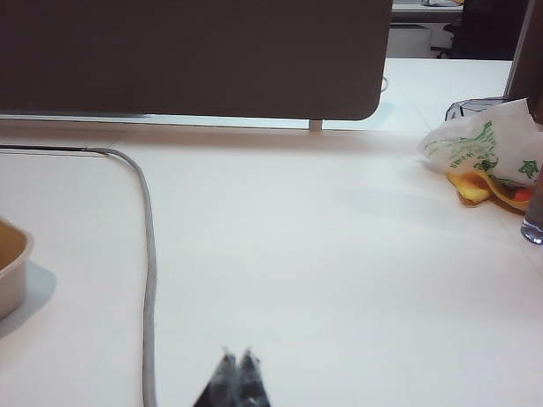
What's the depth to the spot at (49, 26) in cm? Roughly is fine. Write numbers in words.
Fifty-nine centimetres
I'd like the distance from the camera to the spot at (387, 199). In cm, please. Roughly is fine. Write numbers in words.
Forty-six centimetres
Would the spot at (290, 185) be more than 91 centimetres from the camera in this shot? (yes/no)
No
Give me the depth of the spot at (281, 272). In cm, please. Roughly is fine. Write numbers in words.
Thirty-five centimetres
Give me the range from the camera to the spot at (320, 126). In cm, please. Roughly is fine. Write numbers in words.
Sixty-six centimetres
Report the depth value at the spot at (13, 83). In cm, please. Roughly is fine. Write numbers in words.
Sixty-five centimetres
